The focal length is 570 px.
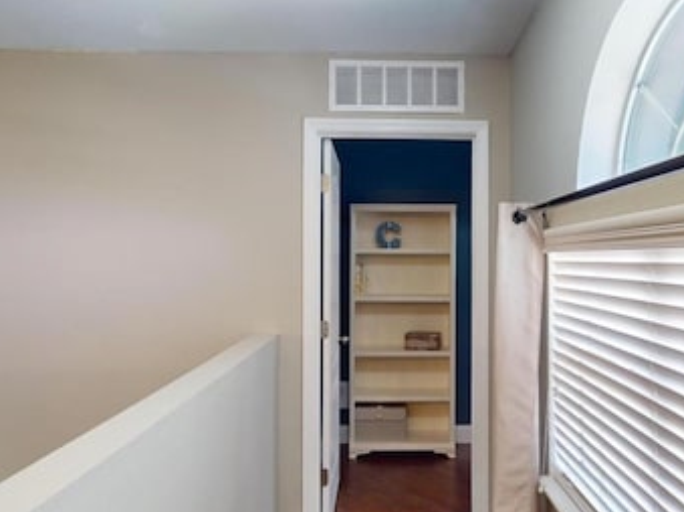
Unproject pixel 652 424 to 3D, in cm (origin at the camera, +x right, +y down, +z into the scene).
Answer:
(64, 35, 127)

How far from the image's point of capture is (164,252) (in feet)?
8.55

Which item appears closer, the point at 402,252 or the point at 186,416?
the point at 186,416

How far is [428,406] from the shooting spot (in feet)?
13.5

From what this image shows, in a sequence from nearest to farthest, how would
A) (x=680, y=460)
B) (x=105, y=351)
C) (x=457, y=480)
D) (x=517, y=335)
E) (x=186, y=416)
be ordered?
(x=680, y=460)
(x=186, y=416)
(x=517, y=335)
(x=105, y=351)
(x=457, y=480)

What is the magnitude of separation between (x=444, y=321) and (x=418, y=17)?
236 cm

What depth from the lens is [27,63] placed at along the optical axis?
2.55 metres

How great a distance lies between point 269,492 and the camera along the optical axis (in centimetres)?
247

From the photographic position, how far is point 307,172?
8.73ft

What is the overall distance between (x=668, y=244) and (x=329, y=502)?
89.3 inches

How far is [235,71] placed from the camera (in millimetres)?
2643

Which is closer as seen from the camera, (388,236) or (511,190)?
(511,190)

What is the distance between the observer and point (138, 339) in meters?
2.58

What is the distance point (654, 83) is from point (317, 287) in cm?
155

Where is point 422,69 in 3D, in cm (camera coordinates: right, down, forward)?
(36, -87, 270)

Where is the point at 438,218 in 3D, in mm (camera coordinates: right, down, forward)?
(671, -267, 4150)

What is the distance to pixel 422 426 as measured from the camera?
4124mm

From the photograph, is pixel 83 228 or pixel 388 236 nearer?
pixel 83 228

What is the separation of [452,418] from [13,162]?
317 centimetres

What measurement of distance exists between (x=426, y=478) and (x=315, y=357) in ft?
4.80

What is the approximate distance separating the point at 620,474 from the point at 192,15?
2113 millimetres

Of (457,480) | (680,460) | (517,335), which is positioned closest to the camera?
(680,460)
